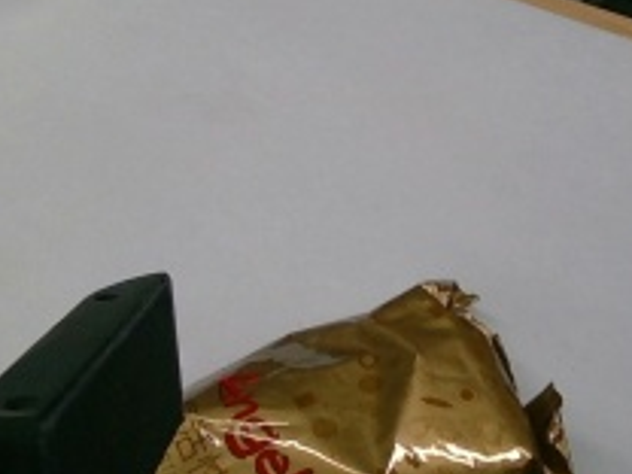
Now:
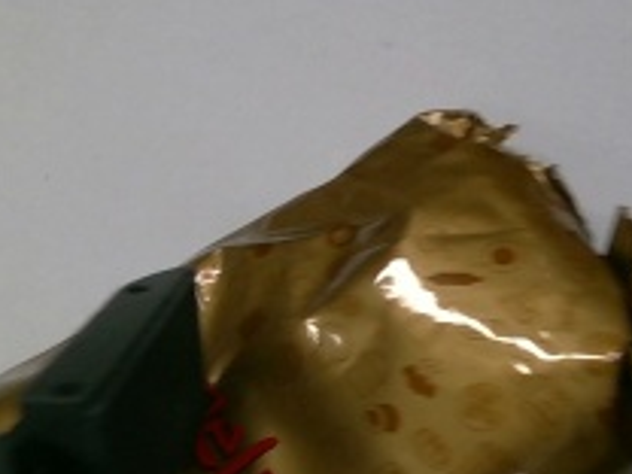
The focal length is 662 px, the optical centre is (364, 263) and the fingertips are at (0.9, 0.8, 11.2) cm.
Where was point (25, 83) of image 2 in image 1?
[105, 191]
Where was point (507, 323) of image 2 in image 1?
[464, 435]
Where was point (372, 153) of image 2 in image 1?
[389, 305]
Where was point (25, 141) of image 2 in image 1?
[106, 237]
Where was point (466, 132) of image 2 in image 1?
[449, 300]
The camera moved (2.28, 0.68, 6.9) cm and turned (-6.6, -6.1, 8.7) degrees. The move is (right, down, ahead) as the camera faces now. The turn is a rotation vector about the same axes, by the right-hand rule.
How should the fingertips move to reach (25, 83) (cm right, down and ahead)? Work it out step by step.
In image 1: (105, 191)
Lens distortion: small
Corrected for the turn = (105, 191) rotated by (6.6, 6.1, -8.7) degrees = (166, 151)
Parallax in x = 166 - 25 = 141 px
Pixels from centre = 166 - 364 = -198 px
Depth = (focal length * move right - pixels from centre * move ahead) / parallax = (662 * 2.28 - (-198) * 6.9) / 141 = (1509.36 - (-1366.2)) / 141 = 2875.56 / 141 = 20.4 cm
Right of the camera = (x - centre x) * depth / focal length = (25 - 364) * 20.4 / 662 = -10.4 cm
Down from the camera = (y - centre y) * depth / focal length = (83 - 263) * 20.4 / 662 = -5.5 cm
From the fingertips = (right, down, depth) - fingertips = (-10.4, -5.5, 20.4) - (0.9, 0.8, 11.2) = (-11.3, -6.3, 9.2) cm
Would closing now pinch that exact spot? no
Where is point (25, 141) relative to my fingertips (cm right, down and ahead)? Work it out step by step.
In image 1: (106, 237)
Lens distortion: small
Corrected for the turn = (106, 237) rotated by (6.6, 6.1, -8.7) degrees = (176, 196)
Parallax in x = 176 - 25 = 151 px
Pixels from centre = 176 - 364 = -188 px
Depth = (focal length * move right - pixels from centre * move ahead) / parallax = (662 * 2.28 - (-188) * 6.9) / 151 = (1509.36 - (-1297.2)) / 151 = 2806.56 / 151 = 18.6 cm
Right of the camera = (x - centre x) * depth / focal length = (25 - 364) * 18.6 / 662 = -9.5 cm
Down from the camera = (y - centre y) * depth / focal length = (141 - 263) * 18.6 / 662 = -3.4 cm
From the fingertips = (right, down, depth) - fingertips = (-9.5, -3.4, 18.6) - (0.9, 0.8, 11.2) = (-10.4, -4.2, 7.4) cm
Would closing now pinch that exact spot? no
